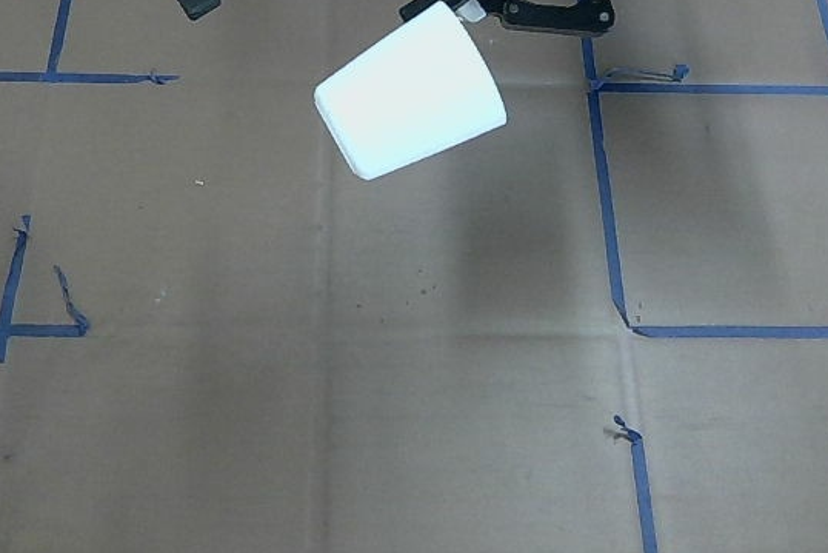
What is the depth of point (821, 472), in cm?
82.0
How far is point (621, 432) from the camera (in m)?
0.824
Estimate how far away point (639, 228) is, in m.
0.912
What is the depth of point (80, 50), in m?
0.980
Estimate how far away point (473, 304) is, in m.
0.870
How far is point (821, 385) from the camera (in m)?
0.851
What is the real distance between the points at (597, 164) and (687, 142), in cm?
8.7
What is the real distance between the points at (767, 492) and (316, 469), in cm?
33.9
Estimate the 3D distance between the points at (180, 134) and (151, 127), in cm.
2.6
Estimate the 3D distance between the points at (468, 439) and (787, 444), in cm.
24.7
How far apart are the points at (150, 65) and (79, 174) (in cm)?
12.6
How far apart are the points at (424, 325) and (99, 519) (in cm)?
28.1
